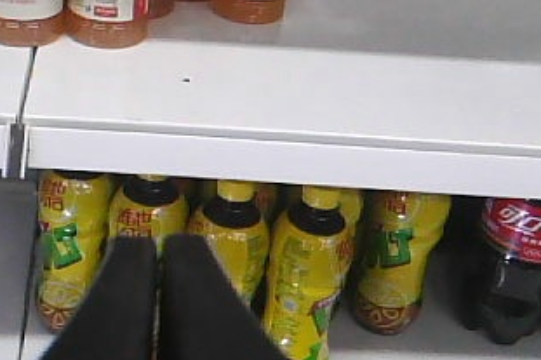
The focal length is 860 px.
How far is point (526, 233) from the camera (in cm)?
77.4
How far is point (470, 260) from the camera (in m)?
0.846
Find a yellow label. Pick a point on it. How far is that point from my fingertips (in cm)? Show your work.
Where the fingertips would meet: pixel (160, 296), depth ~ 12.0 cm
Yellow label: pixel (307, 268), depth ~ 68.8 cm
Ahead = object depth - fingertip depth = 68.8 - 12.0 = 56.8 cm
Right of the fingertips ~ 11.7 cm
Down from the fingertips ~ 12.0 cm
Distance = sqrt(ahead**2 + right**2 + down**2) = sqrt(56.8**2 + 11.7**2 + 12.0**2) = 59.2 cm
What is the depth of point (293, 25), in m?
0.728
